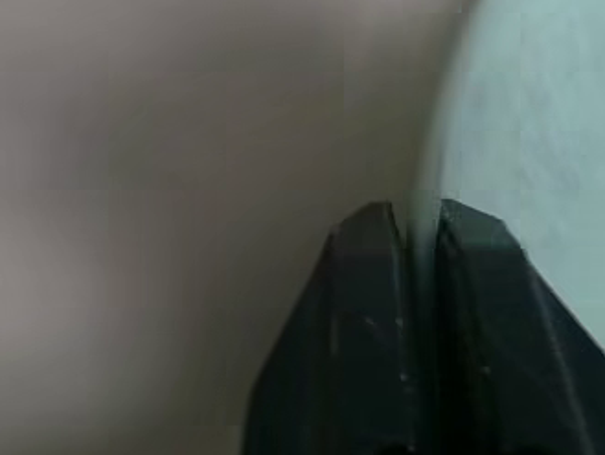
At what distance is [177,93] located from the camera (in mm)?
102

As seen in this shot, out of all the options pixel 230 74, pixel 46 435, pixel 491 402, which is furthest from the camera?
pixel 230 74

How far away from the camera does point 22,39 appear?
9.4 cm

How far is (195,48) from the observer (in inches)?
4.14

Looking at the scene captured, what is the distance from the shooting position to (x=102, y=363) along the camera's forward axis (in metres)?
0.089

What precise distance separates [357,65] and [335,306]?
5.5 centimetres

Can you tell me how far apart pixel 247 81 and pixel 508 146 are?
4.4 cm

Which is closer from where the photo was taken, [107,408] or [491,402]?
[491,402]

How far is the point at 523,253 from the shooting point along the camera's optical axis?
0.078 metres

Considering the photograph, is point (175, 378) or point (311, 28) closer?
point (175, 378)

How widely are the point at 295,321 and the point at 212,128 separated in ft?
0.133

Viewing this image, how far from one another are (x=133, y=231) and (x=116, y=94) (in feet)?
0.062

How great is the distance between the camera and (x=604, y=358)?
2.70 inches

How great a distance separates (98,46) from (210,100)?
0.056 ft

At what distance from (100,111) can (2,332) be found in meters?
0.031

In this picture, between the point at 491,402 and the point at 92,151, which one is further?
the point at 92,151

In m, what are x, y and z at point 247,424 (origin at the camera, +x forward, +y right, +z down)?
(0.065, -0.005, 0.017)

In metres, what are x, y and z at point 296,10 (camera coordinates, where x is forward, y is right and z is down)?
(0.114, -0.001, -0.035)

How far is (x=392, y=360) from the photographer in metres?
0.066

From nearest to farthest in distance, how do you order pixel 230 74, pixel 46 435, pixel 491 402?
pixel 491 402
pixel 46 435
pixel 230 74

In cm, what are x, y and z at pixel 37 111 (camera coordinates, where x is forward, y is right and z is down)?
(9.3, -3.4, -1.5)

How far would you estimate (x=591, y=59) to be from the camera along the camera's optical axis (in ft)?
0.424

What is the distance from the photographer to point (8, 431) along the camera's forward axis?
0.273 ft
